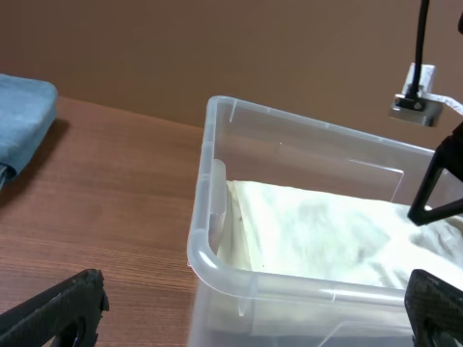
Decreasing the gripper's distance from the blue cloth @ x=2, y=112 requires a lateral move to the left.
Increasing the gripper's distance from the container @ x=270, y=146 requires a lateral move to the left.
